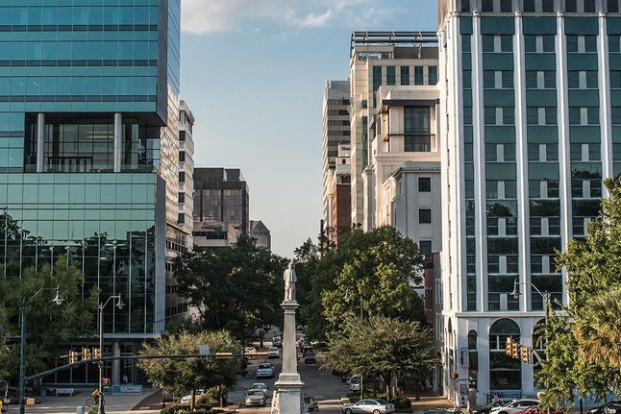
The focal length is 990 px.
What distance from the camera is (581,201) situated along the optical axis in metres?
80.0

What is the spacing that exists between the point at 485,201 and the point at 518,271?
6179 millimetres

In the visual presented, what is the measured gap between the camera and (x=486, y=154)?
80076mm

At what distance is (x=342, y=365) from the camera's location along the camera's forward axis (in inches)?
3177

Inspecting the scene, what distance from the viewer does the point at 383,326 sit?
257 feet

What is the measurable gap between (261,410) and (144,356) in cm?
2208

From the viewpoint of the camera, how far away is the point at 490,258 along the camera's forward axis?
7982 cm

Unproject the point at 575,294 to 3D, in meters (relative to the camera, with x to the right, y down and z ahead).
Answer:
(13.26, 4.35, 50.06)

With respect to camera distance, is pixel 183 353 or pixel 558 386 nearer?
pixel 558 386

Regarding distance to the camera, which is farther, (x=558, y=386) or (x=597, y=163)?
(x=597, y=163)

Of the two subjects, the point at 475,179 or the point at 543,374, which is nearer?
the point at 543,374

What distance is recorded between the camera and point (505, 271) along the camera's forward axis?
79906mm

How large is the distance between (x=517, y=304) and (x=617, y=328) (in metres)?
38.6

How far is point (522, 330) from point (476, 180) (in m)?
12.5

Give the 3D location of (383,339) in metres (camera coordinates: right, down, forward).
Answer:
(5.64, 10.28, 77.76)

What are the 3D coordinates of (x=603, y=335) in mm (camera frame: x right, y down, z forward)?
(12212, 5347, 41839)

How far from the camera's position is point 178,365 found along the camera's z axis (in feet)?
244

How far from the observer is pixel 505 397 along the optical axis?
78.6 m

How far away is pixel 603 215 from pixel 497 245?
2667cm

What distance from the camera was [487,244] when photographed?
79.8 metres

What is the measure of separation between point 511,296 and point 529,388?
7.28 metres
